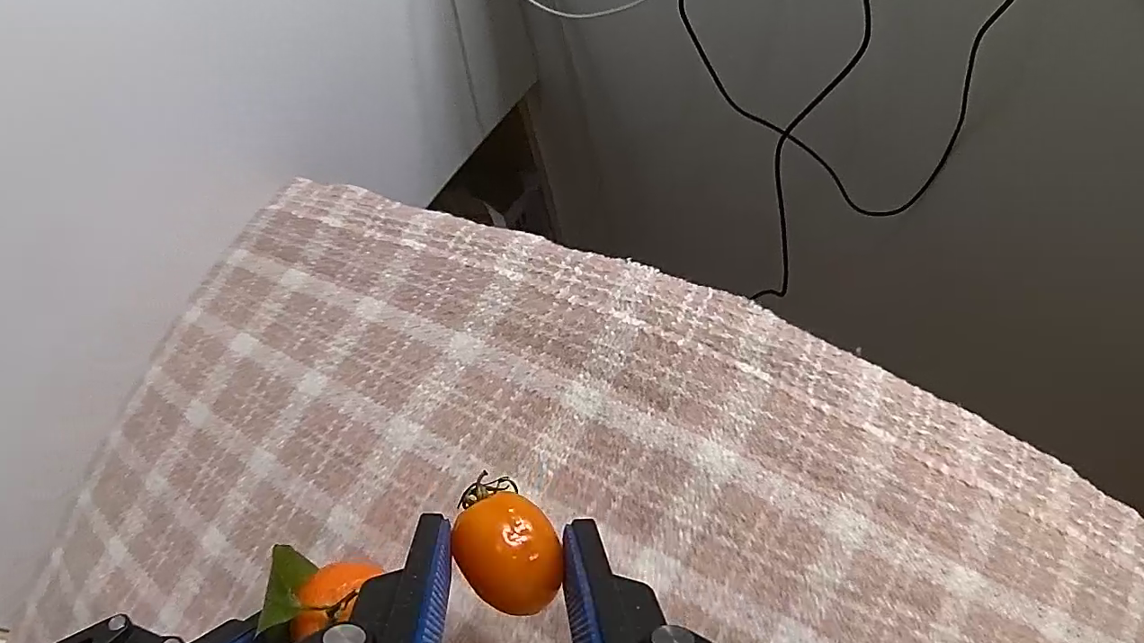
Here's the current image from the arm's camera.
I'm wondering whether the small orange tomato at 504,538 is less wide than 0.51 inches.
Answer: No.
